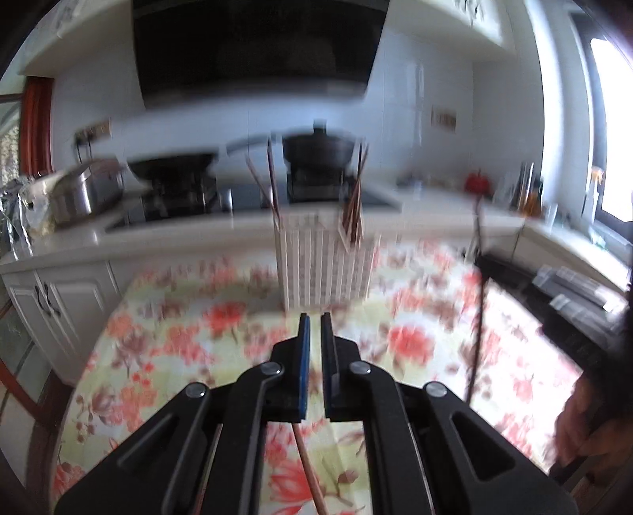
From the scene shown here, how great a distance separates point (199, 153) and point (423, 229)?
2.046 feet

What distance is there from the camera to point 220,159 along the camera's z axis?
0.922 meters

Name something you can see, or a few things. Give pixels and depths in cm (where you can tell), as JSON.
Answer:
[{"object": "floral table", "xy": [166, 349], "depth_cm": 29.5}, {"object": "brown chopstick", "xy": [311, 475]}, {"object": "white basket", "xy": [317, 273], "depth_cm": 36.1}]

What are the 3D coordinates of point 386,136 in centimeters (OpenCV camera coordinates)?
(33.6, -59.0, 101.5)

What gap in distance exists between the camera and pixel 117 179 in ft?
2.244

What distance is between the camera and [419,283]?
18.59 inches

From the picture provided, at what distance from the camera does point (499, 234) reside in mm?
680

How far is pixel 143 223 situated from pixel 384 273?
1.954 ft

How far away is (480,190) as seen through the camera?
998mm

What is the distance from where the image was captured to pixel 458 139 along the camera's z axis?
3.512 feet

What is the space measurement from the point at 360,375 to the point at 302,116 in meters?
1.063

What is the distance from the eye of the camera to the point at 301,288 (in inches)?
14.43

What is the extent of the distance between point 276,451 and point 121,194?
3.413ft

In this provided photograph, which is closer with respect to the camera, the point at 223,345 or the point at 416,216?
the point at 223,345

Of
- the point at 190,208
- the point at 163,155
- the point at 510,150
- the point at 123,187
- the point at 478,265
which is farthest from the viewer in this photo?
the point at 510,150

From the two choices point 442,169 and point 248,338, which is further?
point 442,169

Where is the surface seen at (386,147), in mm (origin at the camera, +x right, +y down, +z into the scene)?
(336, -537, 1041)

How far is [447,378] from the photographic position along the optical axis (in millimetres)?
263
